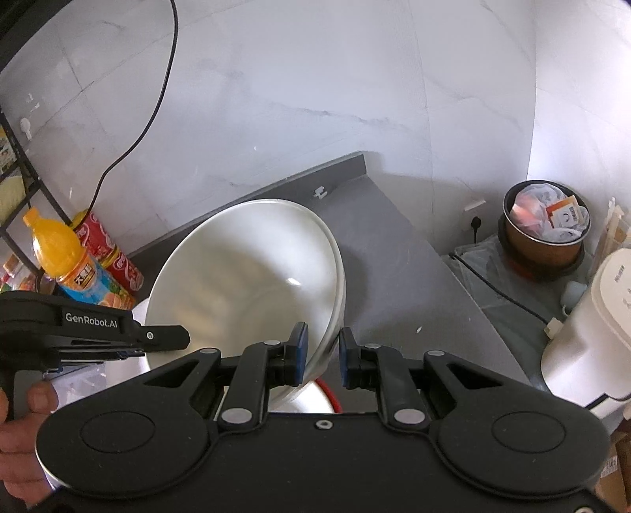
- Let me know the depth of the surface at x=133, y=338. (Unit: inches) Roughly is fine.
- 5 inches
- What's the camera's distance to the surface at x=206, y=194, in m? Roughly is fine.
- 0.53 metres
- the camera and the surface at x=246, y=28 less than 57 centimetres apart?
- Yes
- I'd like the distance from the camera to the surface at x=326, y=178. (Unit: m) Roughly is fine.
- 0.57 metres
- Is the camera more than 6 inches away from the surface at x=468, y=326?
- Yes
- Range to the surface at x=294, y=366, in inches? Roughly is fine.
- 4 inches
